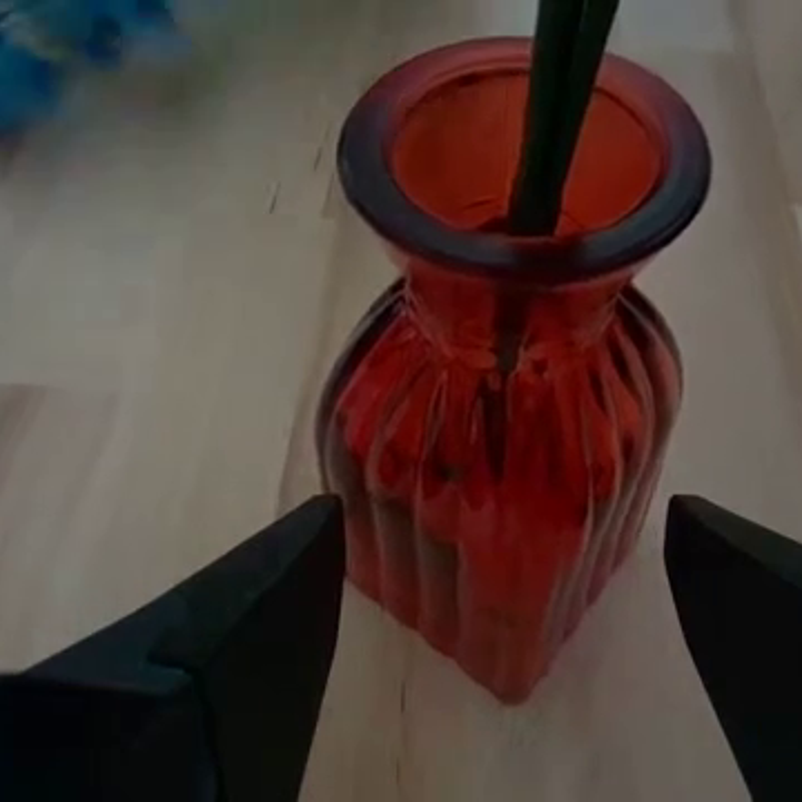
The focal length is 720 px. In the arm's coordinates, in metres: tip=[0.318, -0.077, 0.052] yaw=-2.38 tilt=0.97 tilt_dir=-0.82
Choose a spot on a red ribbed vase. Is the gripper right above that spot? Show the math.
Red ribbed vase: pixel (504, 466)
Where the gripper would land: (512, 532)
Error right in the image ≈ -0.002 m
Error up in the image ≈ 0.002 m
Image right, in the arm's axes = (cos(yaw), sin(yaw)) = (cos(-2.38), sin(-2.38)) = (-0.724, -0.690)
Image up, in the arm's axes = (-sin(yaw), cos(yaw)) = (0.690, -0.724)
Move = error right × image right + error up × image up = -0.002 × (-0.724, -0.690) + 0.002 × (0.690, -0.724) = (0.003, 0.000) m
Goal = tip + move = (0.318, -0.077) + (0.003, 0.000) = (0.321, -0.077) m
Length of the move = √(0.003² + 0.000²) = 0.003 m
Lined up (within 0.02 m)? 0.003 < 0.02, so yes
